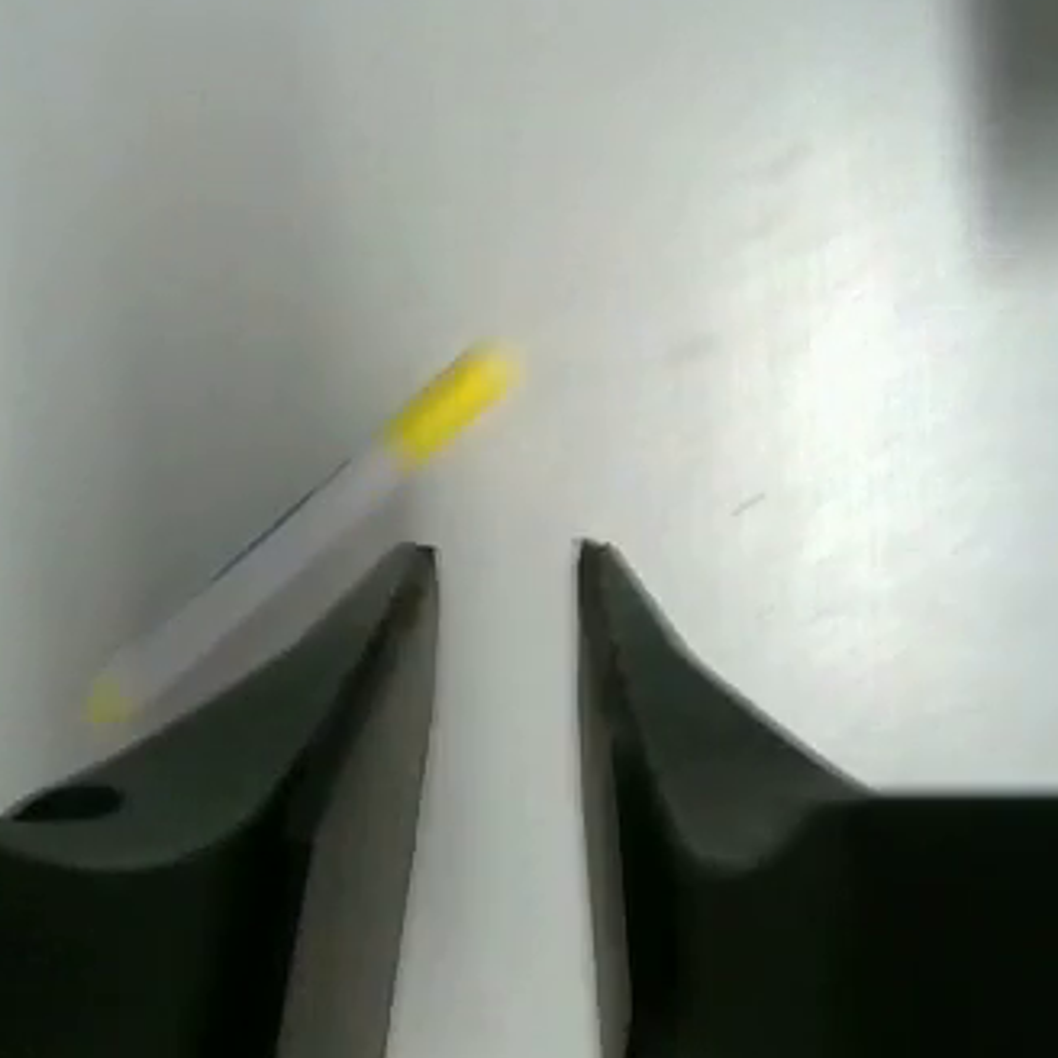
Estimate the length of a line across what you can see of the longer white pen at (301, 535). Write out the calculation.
Physical size ≈ 13.1 cm
Endpoints: (88, 720), (508, 357)
Size in the image = √((508 - 88)² + (720 - 357)²) = 555 px
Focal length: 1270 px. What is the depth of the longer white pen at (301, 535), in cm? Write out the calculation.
Distance = focal length × physical size / size in the image = 1270 × 13.1 / 555 = 30.0 cm
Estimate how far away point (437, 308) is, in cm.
29.4
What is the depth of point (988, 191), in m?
0.291
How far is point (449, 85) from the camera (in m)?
0.293
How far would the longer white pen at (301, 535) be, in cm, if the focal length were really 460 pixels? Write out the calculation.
Distance = focal length × physical size / size in the image = 460 × 13.1 / 555 = 10.9 cm
